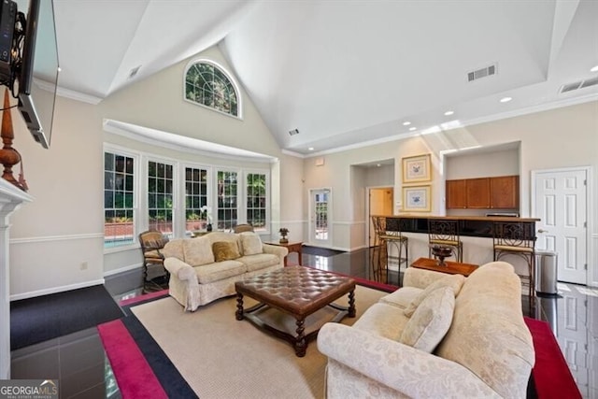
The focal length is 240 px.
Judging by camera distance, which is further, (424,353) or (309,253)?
(309,253)

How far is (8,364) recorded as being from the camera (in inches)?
68.3

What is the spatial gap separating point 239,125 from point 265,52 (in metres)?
1.90

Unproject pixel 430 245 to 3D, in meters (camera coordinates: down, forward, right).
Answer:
(0.85, 4.46, 2.43)

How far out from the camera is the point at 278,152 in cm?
768

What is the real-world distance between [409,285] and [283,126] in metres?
5.55

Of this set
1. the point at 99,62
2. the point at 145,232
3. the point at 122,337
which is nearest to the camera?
the point at 122,337

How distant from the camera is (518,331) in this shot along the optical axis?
1.06m

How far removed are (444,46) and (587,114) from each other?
2.81 meters

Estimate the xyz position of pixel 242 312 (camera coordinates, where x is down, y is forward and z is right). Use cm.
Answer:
(133, 285, -67)

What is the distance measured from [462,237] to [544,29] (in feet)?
10.2

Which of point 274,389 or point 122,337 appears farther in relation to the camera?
point 122,337

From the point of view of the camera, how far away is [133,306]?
10.5 ft

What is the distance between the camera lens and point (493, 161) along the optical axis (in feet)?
18.8

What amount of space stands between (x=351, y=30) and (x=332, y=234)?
17.8ft

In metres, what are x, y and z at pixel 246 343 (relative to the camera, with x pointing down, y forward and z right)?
(1.41, 2.36, -0.52)

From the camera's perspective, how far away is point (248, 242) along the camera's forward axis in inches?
168

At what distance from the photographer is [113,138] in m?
4.70

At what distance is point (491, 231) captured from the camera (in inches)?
155

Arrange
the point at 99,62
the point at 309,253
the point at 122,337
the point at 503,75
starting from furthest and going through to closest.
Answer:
1. the point at 309,253
2. the point at 503,75
3. the point at 99,62
4. the point at 122,337

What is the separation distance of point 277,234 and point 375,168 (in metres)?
3.81

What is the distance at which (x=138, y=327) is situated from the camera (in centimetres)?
266

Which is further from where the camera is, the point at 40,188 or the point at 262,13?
the point at 262,13
